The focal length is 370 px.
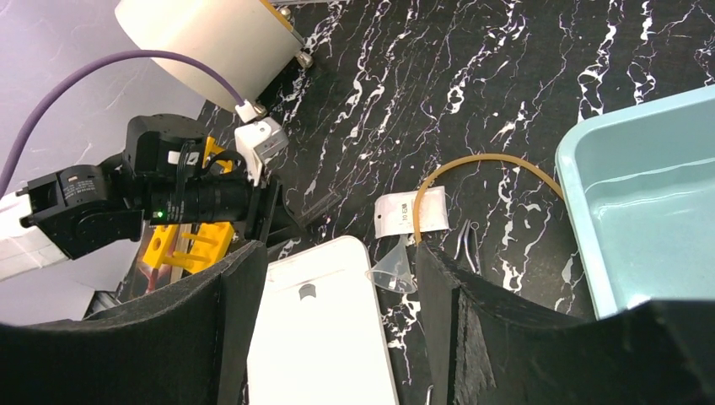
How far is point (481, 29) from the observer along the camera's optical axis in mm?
515

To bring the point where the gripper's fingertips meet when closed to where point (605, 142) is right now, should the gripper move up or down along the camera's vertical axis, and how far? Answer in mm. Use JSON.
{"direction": "up", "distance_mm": 68}

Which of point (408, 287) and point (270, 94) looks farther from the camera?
point (270, 94)

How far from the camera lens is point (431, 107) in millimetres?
517

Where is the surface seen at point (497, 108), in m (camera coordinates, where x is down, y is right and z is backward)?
(-0.126, 0.180, -0.469)

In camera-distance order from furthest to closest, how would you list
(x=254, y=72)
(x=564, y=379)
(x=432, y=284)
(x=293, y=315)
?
(x=254, y=72), (x=293, y=315), (x=432, y=284), (x=564, y=379)

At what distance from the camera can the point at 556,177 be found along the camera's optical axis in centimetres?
41.0

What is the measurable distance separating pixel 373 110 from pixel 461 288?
0.505 metres

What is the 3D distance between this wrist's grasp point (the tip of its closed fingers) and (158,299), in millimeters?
74

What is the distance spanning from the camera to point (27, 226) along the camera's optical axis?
12.30 inches

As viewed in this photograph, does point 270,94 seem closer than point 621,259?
No

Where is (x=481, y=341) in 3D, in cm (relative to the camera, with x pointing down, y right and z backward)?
(2.7, 2.5, -7.3)

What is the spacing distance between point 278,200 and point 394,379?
25.7cm

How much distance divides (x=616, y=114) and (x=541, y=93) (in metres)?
0.196

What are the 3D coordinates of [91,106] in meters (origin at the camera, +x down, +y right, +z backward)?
(-0.188, -0.505, -0.685)

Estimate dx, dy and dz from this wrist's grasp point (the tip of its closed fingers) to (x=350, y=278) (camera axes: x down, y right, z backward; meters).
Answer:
(0.079, -0.003, -0.344)

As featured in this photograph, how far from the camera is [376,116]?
0.560 meters

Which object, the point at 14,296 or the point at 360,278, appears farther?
the point at 14,296

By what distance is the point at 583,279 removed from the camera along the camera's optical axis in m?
0.369

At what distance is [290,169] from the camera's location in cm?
61.6

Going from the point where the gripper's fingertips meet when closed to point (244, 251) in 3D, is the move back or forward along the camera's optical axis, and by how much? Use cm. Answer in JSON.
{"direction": "back", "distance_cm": 2.2}

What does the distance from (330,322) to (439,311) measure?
408 mm

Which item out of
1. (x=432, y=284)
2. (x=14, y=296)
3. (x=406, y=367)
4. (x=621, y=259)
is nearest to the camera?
(x=432, y=284)

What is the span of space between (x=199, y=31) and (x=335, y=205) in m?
0.309

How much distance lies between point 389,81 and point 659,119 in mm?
374

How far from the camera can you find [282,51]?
59.0 cm

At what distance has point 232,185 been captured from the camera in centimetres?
41.9
